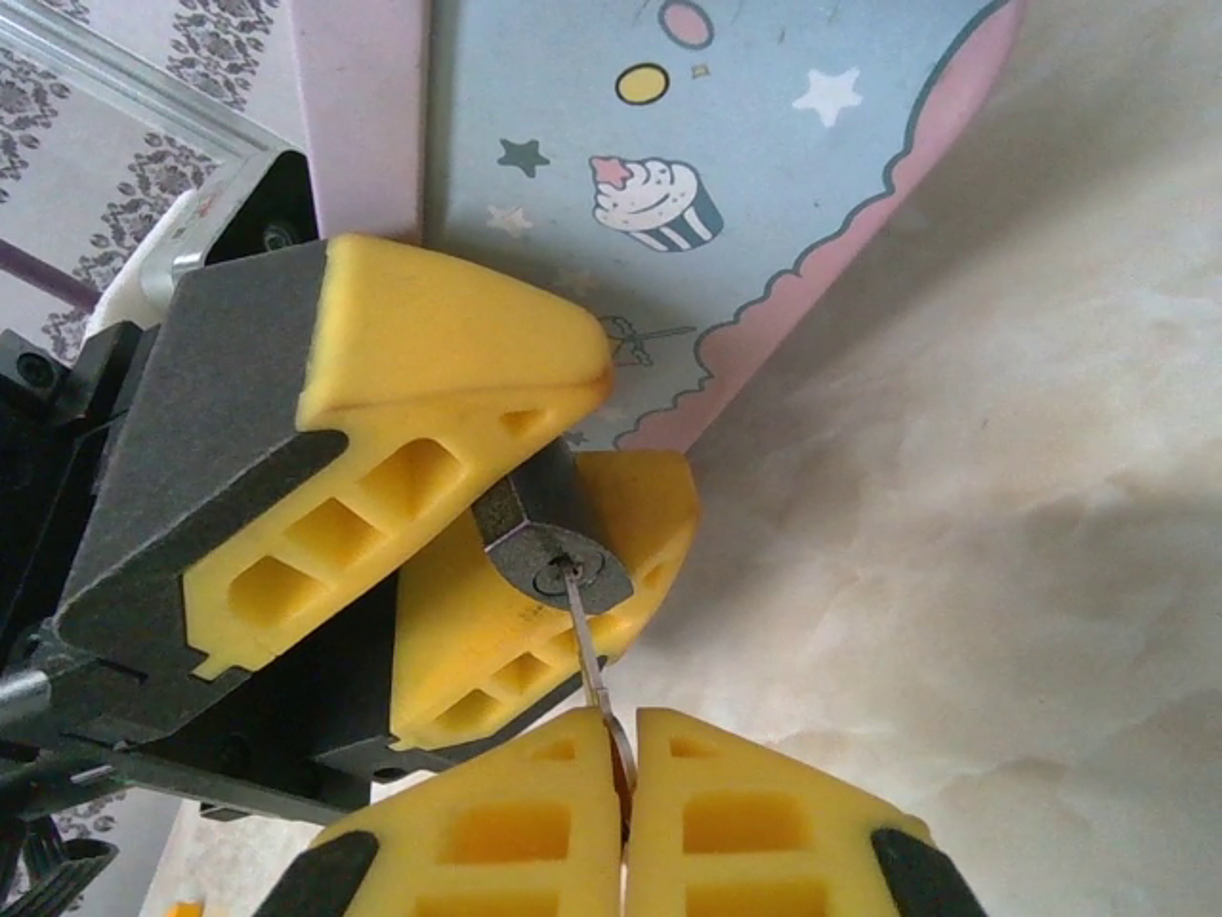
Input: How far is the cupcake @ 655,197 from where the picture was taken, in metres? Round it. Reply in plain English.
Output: The depth of the cupcake @ 655,197 is 0.10 m.
